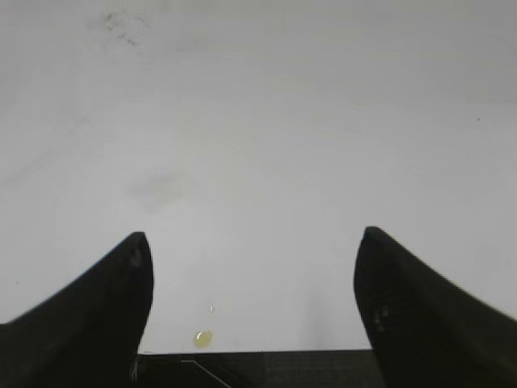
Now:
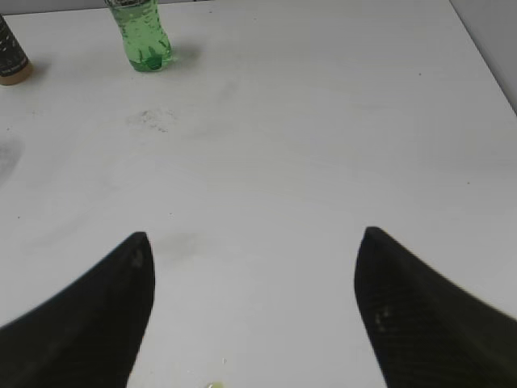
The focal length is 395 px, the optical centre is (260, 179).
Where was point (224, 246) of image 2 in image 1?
[210, 191]
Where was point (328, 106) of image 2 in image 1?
[330, 14]
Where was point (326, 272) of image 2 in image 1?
[317, 220]
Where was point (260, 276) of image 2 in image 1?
[248, 224]
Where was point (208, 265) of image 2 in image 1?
[194, 211]
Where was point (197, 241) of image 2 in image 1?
[181, 184]
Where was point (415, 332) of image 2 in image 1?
on the gripper
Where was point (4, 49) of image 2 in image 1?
out of view
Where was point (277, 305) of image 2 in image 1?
[265, 254]
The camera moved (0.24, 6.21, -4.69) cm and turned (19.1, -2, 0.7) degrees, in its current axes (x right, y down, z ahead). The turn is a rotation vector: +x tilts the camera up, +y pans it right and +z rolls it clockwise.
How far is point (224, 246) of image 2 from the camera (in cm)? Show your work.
Same point in image 1: (210, 191)
Lens distortion: small
With the camera's turn undone = (210, 191) rotated by (-19.1, 2, -0.7) degrees = (222, 330)
Parallax in y = 330 - 246 = 84 px
Pixels from centre = 330 - 179 = 151 px
Depth = (focal length * move down - pixels from centre * move ahead) / parallax = (395 * 6.21 - 151 * (-4.69)) / 84 = (2452.95 - (-708.19)) / 84 = 3161.14 / 84 = 37.6 cm
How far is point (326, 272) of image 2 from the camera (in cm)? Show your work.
Same point in image 1: (317, 220)
Lens distortion: small
With the camera's turn undone = (317, 220) rotated by (-19.1, 2, -0.7) degrees = (339, 363)
Parallax in y = 363 - 272 = 91 px
Pixels from centre = 363 - 179 = 184 px
Depth = (focal length * move down - pixels from centre * move ahead) / parallax = (395 * 6.21 - 184 * (-4.69)) / 91 = (2452.95 - (-862.96)) / 91 = 3315.91 / 91 = 36.4 cm
